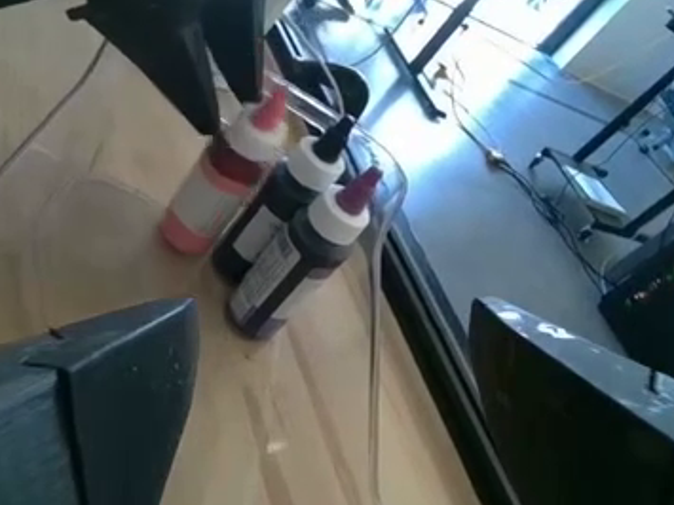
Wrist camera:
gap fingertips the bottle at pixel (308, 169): 21 centimetres
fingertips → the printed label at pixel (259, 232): 22 centimetres
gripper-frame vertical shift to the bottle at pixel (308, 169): 3 centimetres down
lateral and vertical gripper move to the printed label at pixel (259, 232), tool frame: 2 centimetres to the left, 7 centimetres down
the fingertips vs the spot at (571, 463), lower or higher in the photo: higher
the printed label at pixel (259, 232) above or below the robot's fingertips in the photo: above
